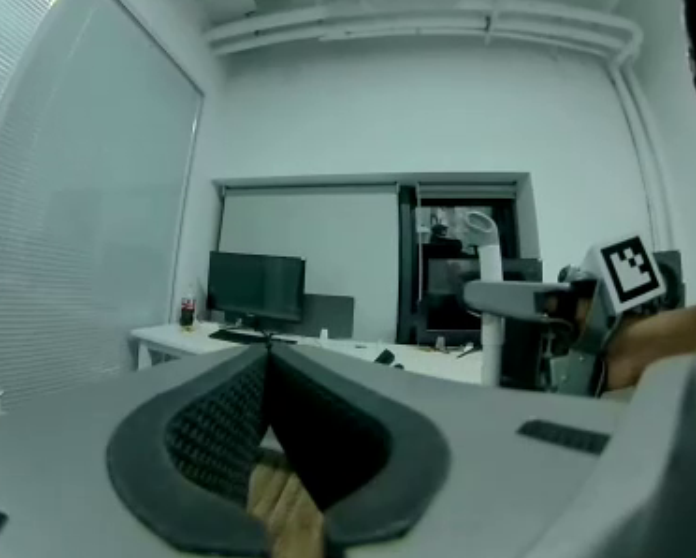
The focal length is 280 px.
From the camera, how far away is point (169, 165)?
127.8 centimetres

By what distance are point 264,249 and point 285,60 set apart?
150.0 centimetres

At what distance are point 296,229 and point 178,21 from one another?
5.198 ft

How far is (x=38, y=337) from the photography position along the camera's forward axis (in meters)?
0.64

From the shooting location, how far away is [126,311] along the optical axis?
3.635 feet

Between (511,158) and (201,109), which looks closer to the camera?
(201,109)

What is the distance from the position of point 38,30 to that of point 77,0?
27.1 centimetres

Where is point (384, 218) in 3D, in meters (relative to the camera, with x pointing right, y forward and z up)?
(0.241, 1.815, 0.382)

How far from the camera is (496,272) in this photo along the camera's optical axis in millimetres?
273

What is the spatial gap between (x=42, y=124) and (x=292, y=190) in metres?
1.51

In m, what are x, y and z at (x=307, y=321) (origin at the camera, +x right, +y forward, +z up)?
(-0.219, 1.600, -0.240)

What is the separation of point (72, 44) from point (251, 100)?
135.9 centimetres

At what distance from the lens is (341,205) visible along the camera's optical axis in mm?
1826

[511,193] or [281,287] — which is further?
[511,193]

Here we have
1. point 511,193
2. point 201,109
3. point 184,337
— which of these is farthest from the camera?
point 511,193

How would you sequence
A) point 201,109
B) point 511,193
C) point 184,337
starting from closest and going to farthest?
point 184,337, point 201,109, point 511,193

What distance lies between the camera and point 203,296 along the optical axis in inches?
69.86

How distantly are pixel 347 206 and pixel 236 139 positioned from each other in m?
0.93

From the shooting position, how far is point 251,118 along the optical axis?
67.55 inches

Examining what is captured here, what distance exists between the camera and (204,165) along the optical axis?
162.4 cm

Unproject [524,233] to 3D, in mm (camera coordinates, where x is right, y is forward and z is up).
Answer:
(1174, 1808, 253)

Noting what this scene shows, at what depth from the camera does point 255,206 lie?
1851 mm
